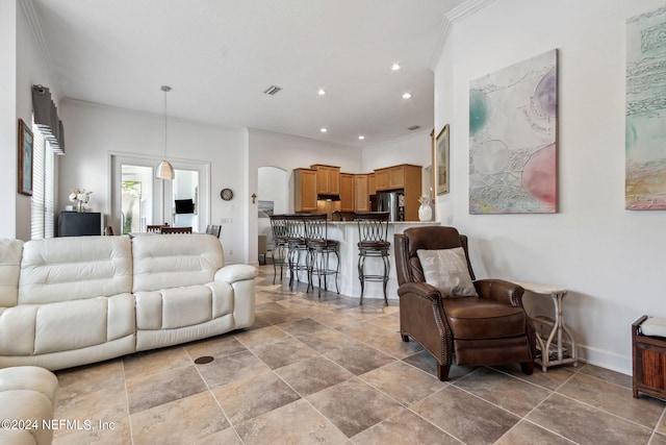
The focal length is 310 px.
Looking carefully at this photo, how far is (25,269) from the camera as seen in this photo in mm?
2377

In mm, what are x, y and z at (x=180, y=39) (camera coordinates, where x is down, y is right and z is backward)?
(-2161, -1799, -3660)

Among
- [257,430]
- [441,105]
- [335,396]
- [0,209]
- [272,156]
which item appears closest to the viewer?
[257,430]

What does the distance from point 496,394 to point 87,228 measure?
5.77 metres

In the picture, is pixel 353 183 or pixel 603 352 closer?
pixel 603 352

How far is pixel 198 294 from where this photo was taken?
278 cm

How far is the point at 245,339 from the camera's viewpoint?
2928 millimetres

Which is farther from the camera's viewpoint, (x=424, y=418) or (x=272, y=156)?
(x=272, y=156)

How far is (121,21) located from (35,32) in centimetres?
99

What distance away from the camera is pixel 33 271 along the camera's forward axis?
2.39 metres

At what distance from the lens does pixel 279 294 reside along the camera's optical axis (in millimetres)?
4613

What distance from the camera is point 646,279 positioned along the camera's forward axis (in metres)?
2.15

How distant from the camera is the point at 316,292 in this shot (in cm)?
473

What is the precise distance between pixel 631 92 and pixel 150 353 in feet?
13.7

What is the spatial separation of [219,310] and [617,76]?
12.1 feet

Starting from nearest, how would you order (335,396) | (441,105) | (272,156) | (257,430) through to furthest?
(257,430) → (335,396) → (441,105) → (272,156)

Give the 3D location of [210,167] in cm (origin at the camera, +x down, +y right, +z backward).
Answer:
(-121, -267, -679)

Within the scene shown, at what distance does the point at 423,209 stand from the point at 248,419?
11.1 feet

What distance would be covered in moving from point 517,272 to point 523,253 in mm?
184

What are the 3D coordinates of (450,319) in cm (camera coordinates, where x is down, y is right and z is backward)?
(67, 81, -215)

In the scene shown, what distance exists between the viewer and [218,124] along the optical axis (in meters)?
6.84

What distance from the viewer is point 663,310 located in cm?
209

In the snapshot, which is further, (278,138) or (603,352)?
(278,138)
